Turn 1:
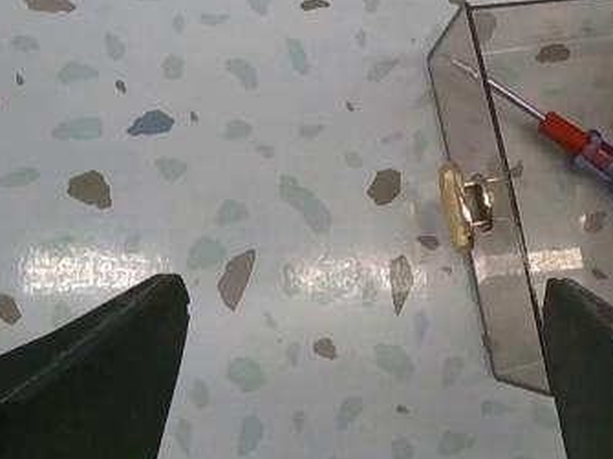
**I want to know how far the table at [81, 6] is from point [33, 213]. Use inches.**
4 inches.

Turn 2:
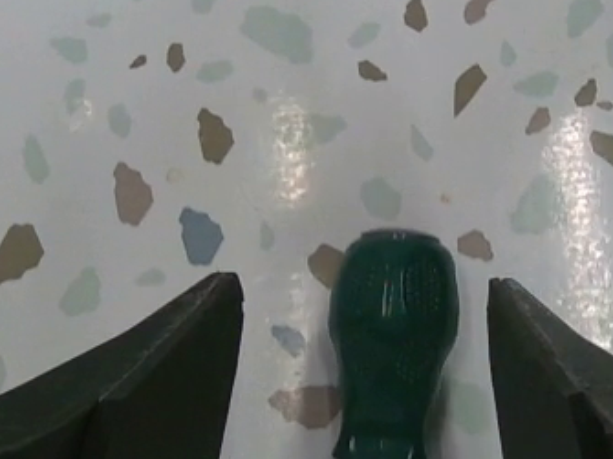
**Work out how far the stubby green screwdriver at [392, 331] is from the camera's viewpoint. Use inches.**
7 inches.

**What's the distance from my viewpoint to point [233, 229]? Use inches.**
9 inches.

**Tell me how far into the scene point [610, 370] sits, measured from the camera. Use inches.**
4 inches.

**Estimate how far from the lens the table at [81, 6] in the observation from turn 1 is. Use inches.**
13 inches.

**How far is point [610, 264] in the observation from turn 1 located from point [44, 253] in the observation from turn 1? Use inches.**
10 inches.

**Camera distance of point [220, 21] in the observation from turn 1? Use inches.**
13 inches.

